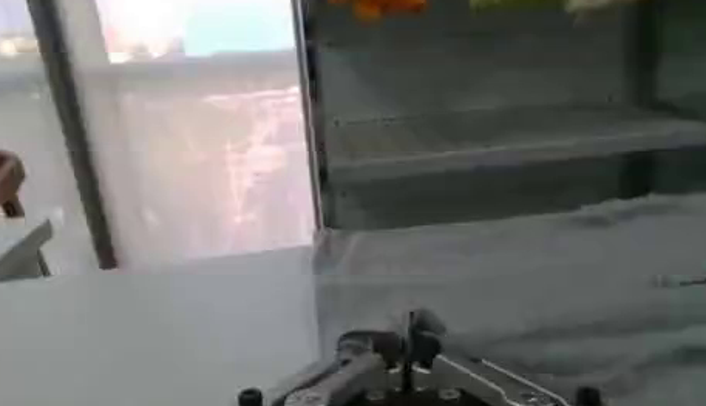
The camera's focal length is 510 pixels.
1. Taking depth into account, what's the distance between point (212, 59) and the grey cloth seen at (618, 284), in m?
approx 1.377 meters
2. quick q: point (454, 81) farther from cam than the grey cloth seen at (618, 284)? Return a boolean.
true
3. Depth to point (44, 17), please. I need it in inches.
Roughly 57.3 inches.
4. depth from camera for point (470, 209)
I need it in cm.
146.8 centimeters, roughly.
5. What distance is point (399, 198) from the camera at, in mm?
The camera is 1430 millimeters from point (399, 198).
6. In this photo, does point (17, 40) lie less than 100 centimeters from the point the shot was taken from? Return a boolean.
false
